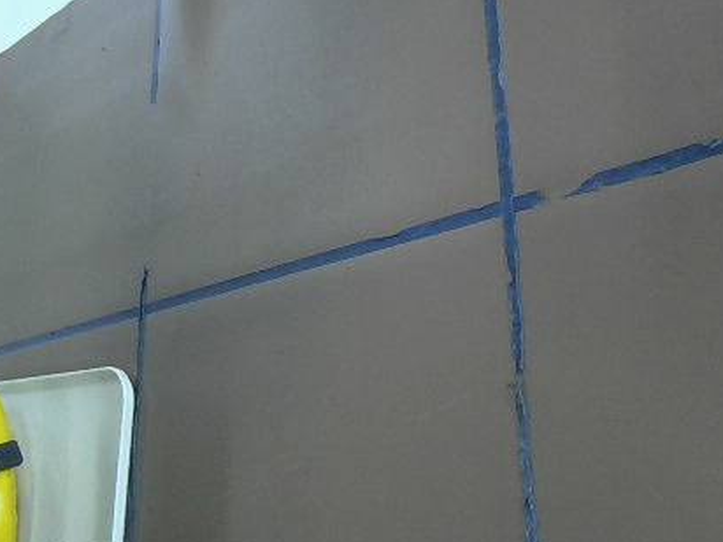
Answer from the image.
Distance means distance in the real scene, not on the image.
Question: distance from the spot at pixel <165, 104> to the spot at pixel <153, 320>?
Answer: Around 210 millimeters.

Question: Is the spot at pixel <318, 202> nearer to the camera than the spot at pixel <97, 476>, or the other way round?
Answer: The spot at pixel <318, 202>.

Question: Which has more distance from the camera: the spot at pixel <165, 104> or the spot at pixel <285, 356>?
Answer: The spot at pixel <165, 104>.

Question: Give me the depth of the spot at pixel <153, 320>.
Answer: Around 746 millimeters.

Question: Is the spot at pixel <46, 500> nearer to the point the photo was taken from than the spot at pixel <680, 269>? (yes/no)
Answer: No.

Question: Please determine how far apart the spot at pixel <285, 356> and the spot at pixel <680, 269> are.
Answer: Around 309 millimeters.

